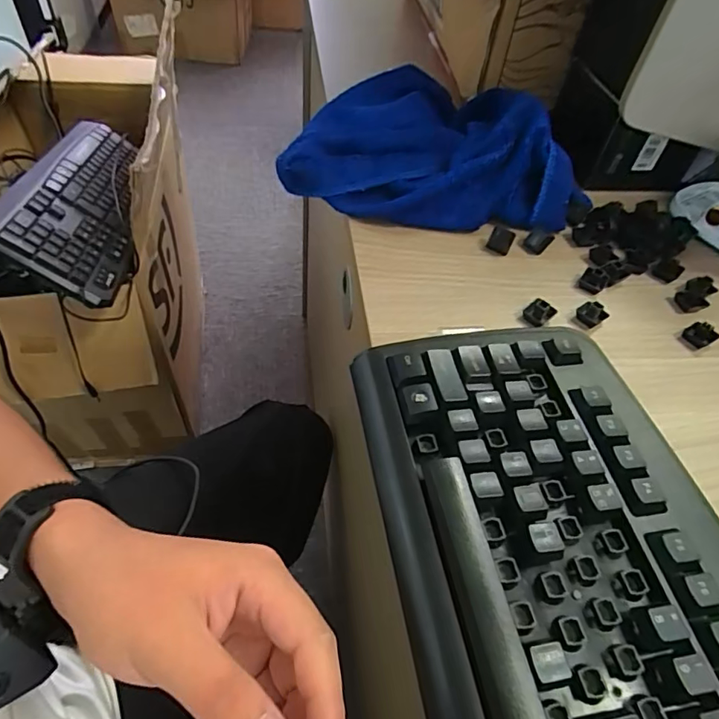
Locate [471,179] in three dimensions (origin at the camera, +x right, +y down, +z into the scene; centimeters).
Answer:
(8.7, -14.0, 39.6)

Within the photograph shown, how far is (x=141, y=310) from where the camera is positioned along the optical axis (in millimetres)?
682

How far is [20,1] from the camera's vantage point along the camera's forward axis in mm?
1399

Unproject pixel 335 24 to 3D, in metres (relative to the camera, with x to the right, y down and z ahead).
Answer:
(-0.040, -0.546, 0.837)

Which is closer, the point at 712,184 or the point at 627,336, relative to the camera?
the point at 627,336

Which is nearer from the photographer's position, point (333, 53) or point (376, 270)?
point (376, 270)

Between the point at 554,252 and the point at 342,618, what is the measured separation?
606 millimetres

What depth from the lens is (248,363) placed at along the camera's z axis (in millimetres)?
1248

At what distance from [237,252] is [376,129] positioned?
1.16 meters

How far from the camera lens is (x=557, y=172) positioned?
410 mm

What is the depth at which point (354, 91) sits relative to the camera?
46.5 centimetres

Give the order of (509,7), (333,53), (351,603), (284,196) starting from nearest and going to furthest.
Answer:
(509,7), (351,603), (333,53), (284,196)

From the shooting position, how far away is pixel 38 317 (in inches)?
25.12

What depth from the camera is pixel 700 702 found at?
19.5 cm

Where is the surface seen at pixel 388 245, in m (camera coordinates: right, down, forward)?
(0.022, -0.089, 0.395)

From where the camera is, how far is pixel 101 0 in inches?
83.55

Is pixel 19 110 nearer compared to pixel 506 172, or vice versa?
pixel 506 172

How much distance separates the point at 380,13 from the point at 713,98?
575 millimetres

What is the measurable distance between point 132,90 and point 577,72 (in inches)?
32.50

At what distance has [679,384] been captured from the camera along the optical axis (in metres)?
0.33

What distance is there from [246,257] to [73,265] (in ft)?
3.05

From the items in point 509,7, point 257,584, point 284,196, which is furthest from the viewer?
point 284,196

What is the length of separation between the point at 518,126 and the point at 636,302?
0.16m
